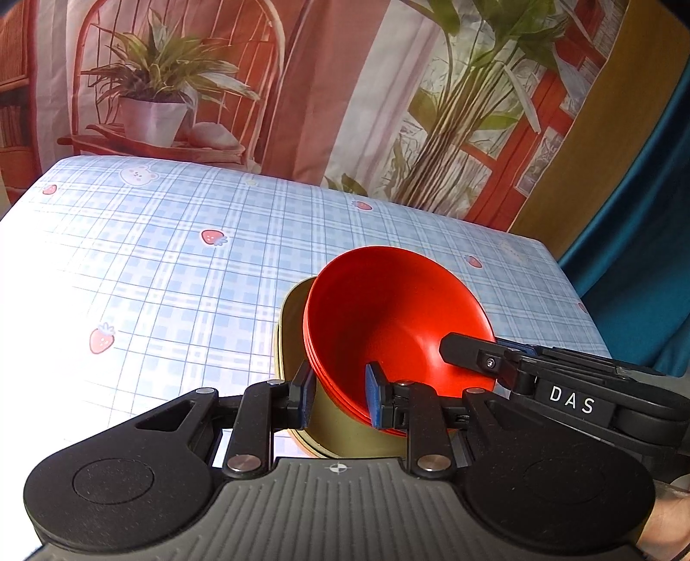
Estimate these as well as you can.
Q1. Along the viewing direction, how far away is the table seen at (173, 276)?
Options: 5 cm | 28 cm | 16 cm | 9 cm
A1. 28 cm

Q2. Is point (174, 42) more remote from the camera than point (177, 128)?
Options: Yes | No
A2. No

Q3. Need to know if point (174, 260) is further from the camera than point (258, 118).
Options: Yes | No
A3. No

